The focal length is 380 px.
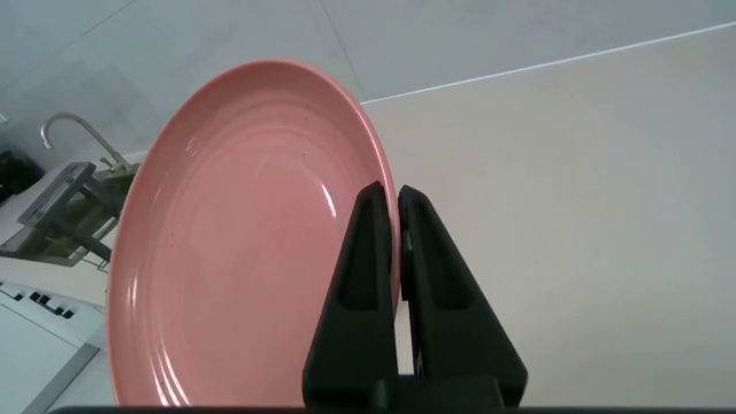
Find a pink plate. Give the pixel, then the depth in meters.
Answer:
[242, 230], 0.169 meters

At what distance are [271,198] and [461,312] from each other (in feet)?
0.353

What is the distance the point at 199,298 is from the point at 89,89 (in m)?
1.334

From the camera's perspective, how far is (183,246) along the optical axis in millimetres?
181

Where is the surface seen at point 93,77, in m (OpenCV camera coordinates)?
(-0.812, -0.390, 1.118)

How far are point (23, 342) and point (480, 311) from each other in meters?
2.210

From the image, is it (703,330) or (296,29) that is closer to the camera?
(703,330)

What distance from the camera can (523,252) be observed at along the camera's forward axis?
386 mm

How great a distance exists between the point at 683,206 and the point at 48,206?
79.6 cm

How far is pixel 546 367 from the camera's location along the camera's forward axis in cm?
29.9

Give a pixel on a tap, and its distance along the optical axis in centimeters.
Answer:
[94, 133], 125.6 centimeters

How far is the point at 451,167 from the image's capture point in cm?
53.7

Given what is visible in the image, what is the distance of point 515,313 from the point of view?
343 millimetres

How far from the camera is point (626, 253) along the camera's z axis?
1.109 ft

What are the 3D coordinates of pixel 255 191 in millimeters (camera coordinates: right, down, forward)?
(-48, -7, 167)

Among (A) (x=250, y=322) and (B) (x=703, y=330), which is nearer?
(A) (x=250, y=322)

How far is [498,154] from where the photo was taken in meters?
0.512

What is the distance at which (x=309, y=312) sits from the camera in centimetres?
14.4
